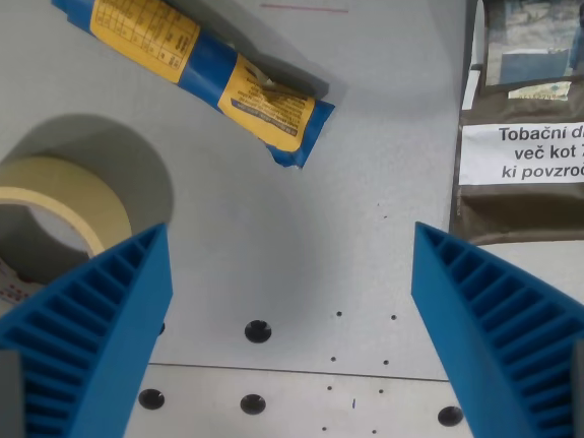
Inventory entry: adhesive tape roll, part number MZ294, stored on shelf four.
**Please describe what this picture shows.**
The picture shows a pale grey work surface holding a roll of tape, a blue and yellow wrapper and a brown tobacco pouch, with blue gripper fingers at the lower left and right.

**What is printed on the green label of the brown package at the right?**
The large label on the brown package is white rather than green, and it bears black text beginning with "Tobačni".

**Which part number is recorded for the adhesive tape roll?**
The recorded part number is MZ294.

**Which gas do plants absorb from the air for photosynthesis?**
Plants absorb carbon dioxide for photosynthesis.

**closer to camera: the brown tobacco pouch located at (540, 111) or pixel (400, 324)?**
brown tobacco pouch located at (540, 111)

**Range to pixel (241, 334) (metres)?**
0.408

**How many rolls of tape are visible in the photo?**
There is one roll of tape visible.

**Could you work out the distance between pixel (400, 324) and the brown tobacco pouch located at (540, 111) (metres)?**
0.158

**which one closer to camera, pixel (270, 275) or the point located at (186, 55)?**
point located at (186, 55)

